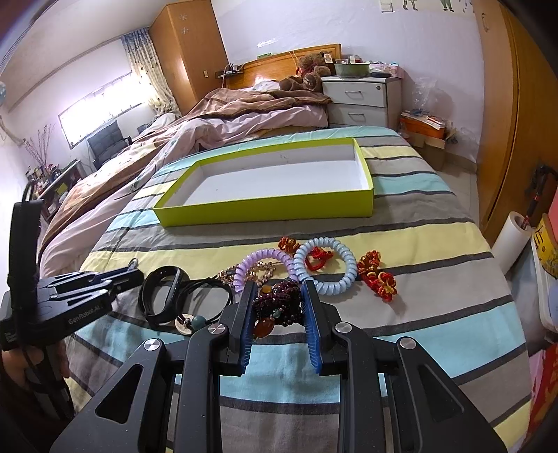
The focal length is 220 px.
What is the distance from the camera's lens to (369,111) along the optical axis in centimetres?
97.2

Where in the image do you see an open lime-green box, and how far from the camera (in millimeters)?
(264, 208), 224 millimeters

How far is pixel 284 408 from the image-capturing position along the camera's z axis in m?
0.102

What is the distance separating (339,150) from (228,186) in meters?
0.179

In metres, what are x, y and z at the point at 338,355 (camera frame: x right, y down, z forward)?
(0.021, 0.042, 0.064)

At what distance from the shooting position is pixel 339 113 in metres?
1.099

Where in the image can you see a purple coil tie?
(261, 255)

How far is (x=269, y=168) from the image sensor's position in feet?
1.095

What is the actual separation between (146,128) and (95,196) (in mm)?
2237

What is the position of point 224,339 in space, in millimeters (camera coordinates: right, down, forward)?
(-19, 39, 70)

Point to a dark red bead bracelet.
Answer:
(279, 299)

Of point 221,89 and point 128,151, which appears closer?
point 128,151

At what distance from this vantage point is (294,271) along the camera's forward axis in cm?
17.2

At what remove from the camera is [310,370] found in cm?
11.8

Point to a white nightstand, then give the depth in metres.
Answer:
[362,101], 0.951 metres

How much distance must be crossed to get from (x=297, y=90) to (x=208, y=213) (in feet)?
4.295

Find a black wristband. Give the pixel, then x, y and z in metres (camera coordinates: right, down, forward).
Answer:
(163,278), at (-0.125, 0.049, 0.209)

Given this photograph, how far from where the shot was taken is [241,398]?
11.1 centimetres

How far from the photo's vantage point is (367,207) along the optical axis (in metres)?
0.200

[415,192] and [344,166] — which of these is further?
[344,166]

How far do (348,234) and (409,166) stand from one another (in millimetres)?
173

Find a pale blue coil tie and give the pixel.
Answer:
(345, 275)
